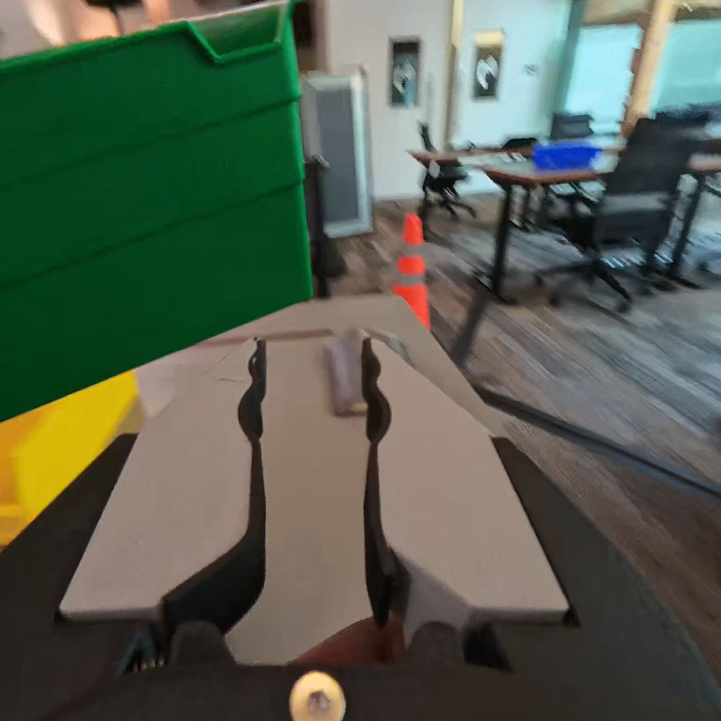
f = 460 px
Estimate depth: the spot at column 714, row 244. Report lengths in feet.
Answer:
13 ft.
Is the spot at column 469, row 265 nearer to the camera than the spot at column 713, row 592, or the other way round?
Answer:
The spot at column 713, row 592.
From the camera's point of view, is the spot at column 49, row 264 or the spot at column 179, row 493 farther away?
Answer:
The spot at column 49, row 264.
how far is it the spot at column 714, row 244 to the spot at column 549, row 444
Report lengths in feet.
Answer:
10 ft.
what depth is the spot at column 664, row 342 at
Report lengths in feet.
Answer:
8 ft.
